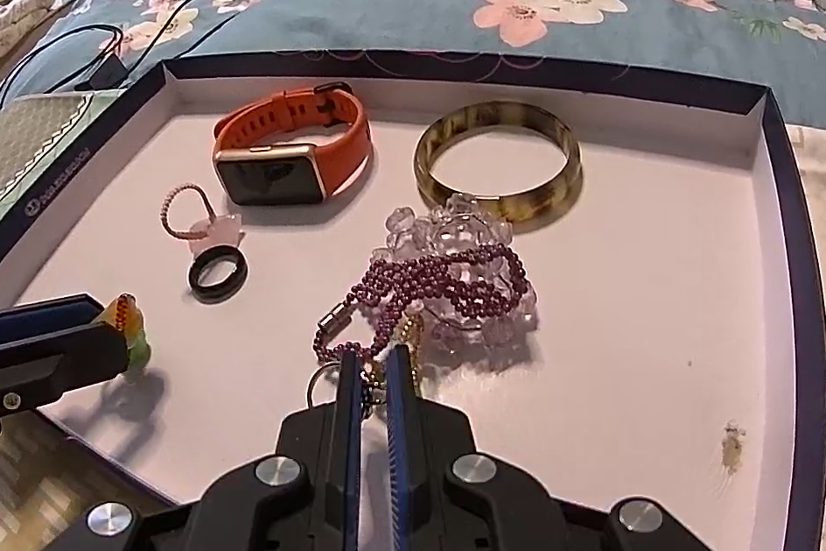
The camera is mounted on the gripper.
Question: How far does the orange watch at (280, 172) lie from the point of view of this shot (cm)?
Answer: Approximately 19.7 cm.

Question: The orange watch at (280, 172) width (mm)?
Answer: It's about 61 mm across.

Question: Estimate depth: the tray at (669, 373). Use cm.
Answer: Somewhere near 12.8 cm.

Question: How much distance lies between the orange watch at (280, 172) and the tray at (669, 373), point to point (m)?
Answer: About 0.148 m apart.

